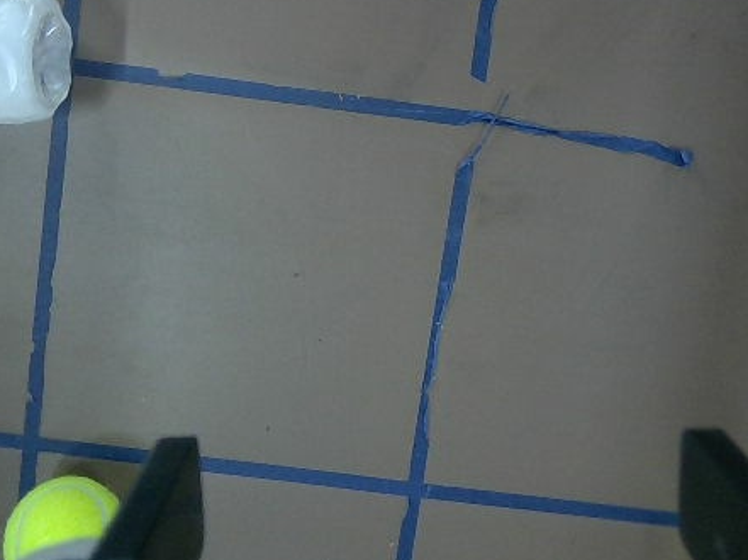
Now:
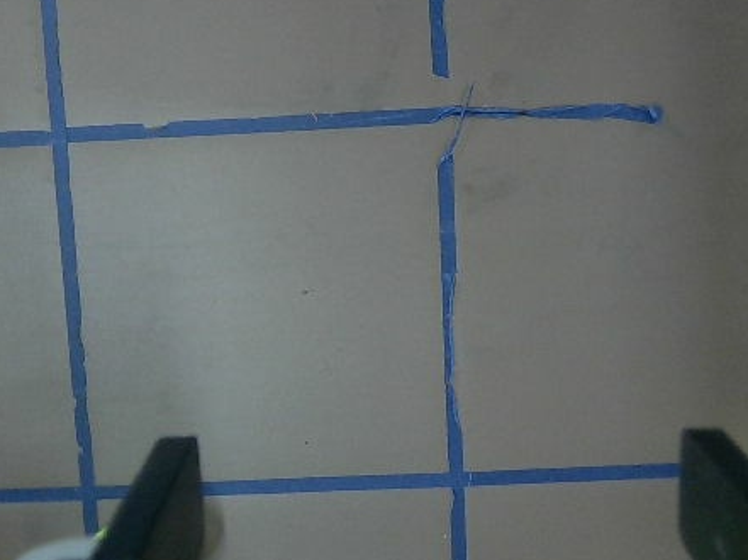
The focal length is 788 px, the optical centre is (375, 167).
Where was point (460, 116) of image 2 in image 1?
[489, 123]
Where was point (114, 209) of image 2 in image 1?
[111, 154]
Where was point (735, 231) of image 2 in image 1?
[739, 290]
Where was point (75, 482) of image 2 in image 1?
[18, 430]
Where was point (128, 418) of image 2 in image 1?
[86, 372]
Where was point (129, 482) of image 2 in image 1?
[76, 439]
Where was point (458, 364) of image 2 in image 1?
[439, 374]
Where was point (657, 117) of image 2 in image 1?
[686, 162]
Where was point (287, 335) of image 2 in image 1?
[269, 315]
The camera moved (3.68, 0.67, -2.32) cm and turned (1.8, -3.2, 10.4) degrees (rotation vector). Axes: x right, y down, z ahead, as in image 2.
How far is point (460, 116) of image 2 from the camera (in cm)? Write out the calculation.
Match in image 1: (489, 123)
Lens distortion: small
With the camera's turn undone = (489, 123) rotated by (-1.8, 3.2, -10.4) degrees = (526, 123)
Disparity in x = 526 - 460 = 66 px
Pixels from centre = 526 - 375 = 151 px
Depth = (focal length * move right - pixels from centre * move ahead) / disparity = (788 * 3.68 - 151 * (-2.32)) / 66 = (2899.84 - (-350.32)) / 66 = 3250.16 / 66 = 49.2 cm
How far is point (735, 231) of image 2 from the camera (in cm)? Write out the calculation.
Match in image 1: (739, 290)
Lens distortion: small
With the camera's turn undone = (739, 290) rotated by (-1.8, 3.2, -10.4) degrees = (815, 245)
Disparity in x = 815 - 735 = 80 px
Pixels from centre = 815 - 375 = 440 px
Depth = (focal length * move right - pixels from centre * move ahead) / disparity = (788 * 3.68 - 440 * (-2.32)) / 80 = (2899.84 - (-1020.8)) / 80 = 3920.64 / 80 = 49.0 cm
